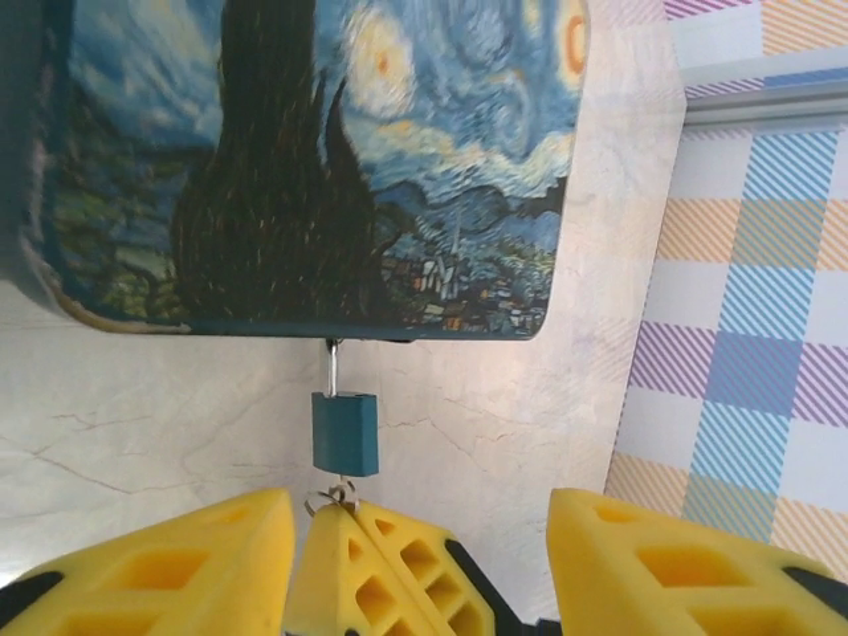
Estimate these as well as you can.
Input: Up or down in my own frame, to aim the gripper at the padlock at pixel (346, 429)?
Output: Move down.
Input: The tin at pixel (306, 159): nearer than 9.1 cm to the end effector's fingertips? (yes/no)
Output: yes
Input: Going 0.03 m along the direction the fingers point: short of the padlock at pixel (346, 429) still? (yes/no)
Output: yes
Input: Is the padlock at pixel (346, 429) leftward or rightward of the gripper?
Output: Easy: left.
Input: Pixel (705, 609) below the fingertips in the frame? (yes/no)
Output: Yes.
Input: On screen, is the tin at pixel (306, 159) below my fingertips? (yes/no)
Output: No.
